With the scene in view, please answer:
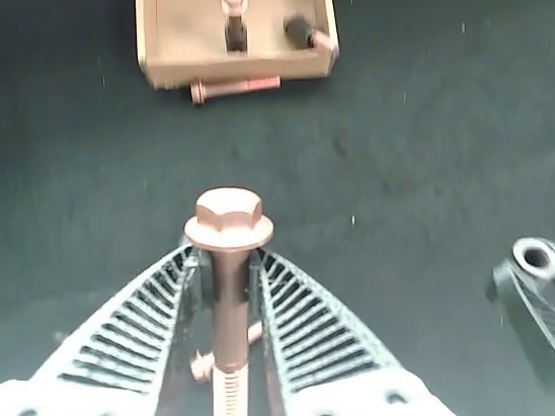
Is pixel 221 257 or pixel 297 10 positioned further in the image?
pixel 297 10

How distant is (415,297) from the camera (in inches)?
13.97

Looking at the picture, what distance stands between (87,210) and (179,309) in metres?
0.335

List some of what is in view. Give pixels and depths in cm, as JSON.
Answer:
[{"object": "bolt", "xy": [228, 220], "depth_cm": 12.2}]

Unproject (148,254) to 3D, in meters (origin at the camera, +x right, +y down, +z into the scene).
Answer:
(-0.109, 0.039, 0.385)

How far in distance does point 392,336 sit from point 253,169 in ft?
0.593

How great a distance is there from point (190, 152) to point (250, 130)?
0.059 meters

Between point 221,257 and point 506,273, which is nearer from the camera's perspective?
point 221,257

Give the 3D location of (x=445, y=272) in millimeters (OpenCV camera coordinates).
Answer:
(131, 51, 361)

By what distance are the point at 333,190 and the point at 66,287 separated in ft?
0.781

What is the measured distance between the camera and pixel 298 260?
0.373 meters

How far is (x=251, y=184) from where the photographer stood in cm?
40.3

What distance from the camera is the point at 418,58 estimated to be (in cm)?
44.5

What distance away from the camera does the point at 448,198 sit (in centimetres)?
38.5

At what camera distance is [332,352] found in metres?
0.092

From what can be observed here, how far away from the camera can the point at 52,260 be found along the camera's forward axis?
0.390m

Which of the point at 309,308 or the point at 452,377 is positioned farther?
the point at 452,377

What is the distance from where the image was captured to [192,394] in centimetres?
33.9
